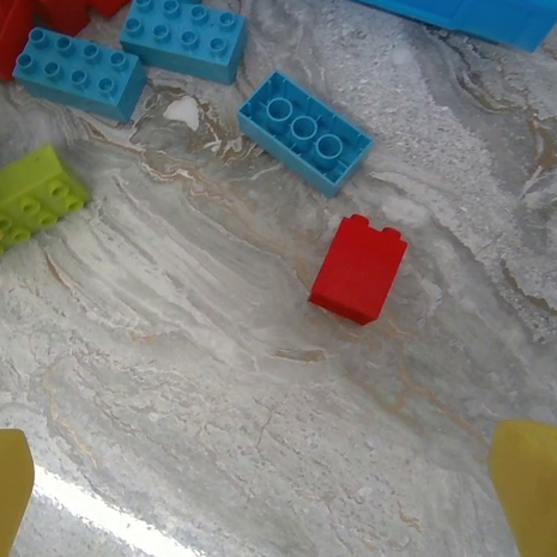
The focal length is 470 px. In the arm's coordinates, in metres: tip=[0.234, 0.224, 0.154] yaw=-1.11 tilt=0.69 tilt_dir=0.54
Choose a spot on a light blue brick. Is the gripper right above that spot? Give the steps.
Light blue brick: at (95, 78)
Spot straight below the gripper: (278, 411)
Offset right in the image ≈ -0.093 m
Offset up in the image ≈ 0.173 m
Image right, in the arm's axes = (cos(yaw), sin(yaw)) = (cos(-1.11), sin(-1.11)) = (0.445, -0.896)
Image up, in the arm's axes = (-sin(yaw), cos(yaw)) = (0.896, 0.445)
Move = offset right * image right + offset up * image up = -0.093 * (0.445, -0.896) + 0.173 * (0.896, 0.445) = (0.114, 0.160) m
Target = tip + move = (0.234, 0.224) + (0.114, 0.160) = (0.348, 0.384) m
Length of the move = sqrt(0.114^2 + 0.160^2) = 0.196 m
Lined up (within 0.02 m)? 0.196 >= 0.02, so no
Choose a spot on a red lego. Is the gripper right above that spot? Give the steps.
Red lego: at (353, 282)
Spot straight below the gripper: (278, 411)
Offset right in the image ≈ 0.037 m
Offset up in the image ≈ 0.056 m
Image right, in the arm's axes = (cos(yaw), sin(yaw)) = (cos(-1.11), sin(-1.11)) = (0.445, -0.896)
Image up, in the arm's axes = (-sin(yaw), cos(yaw)) = (0.896, 0.445)
Move = offset right * image right + offset up * image up = 0.037 * (0.445, -0.896) + 0.056 * (0.896, 0.445) = (0.067, -0.008) m
Target = tip + move = (0.234, 0.224) + (0.067, -0.008) = (0.301, 0.216) m
Length of the move = sqrt(0.067^2 + (-0.008)^2) = 0.067 m
Lined up (within 0.02 m)? 0.067 >= 0.02, so no
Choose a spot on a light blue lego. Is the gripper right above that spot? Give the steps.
Light blue lego: at (284, 119)
Spot straight below the gripper: (278, 411)
Offset right in the image ≈ 0.008 m
Offset up in the image ≈ 0.141 m
Image right, in the arm's axes = (cos(yaw), sin(yaw)) = (cos(-1.11), sin(-1.11)) = (0.445, -0.896)
Image up, in the arm's axes = (-sin(yaw), cos(yaw)) = (0.896, 0.445)
Move = offset right * image right + offset up * image up = 0.008 * (0.445, -0.896) + 0.141 * (0.896, 0.445) = (0.130, 0.056) m
Target = tip + move = (0.234, 0.224) + (0.130, 0.056) = (0.364, 0.280) m
Length of the move = sqrt(0.130^2 + 0.056^2) = 0.142 m
Lined up (within 0.02 m)? 0.142 >= 0.02, so no
